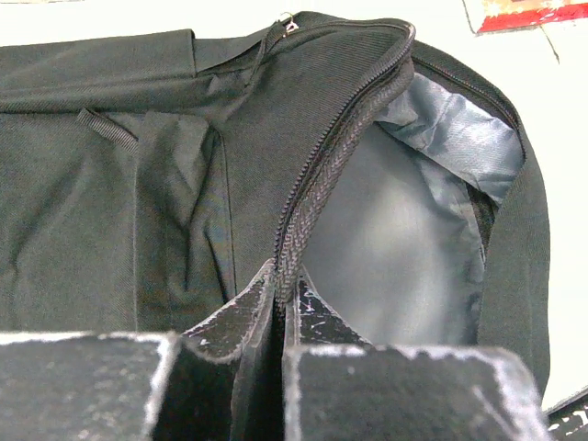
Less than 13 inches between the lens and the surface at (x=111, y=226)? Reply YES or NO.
YES

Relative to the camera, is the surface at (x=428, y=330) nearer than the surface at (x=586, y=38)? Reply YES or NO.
YES

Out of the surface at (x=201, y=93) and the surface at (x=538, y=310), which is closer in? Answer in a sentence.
It's the surface at (x=538, y=310).

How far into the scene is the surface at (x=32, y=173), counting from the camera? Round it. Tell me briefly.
10 inches from the camera.

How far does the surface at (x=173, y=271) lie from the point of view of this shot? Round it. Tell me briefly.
Roughly 10 inches.

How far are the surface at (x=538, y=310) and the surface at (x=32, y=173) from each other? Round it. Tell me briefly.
Best guess: 12 inches.

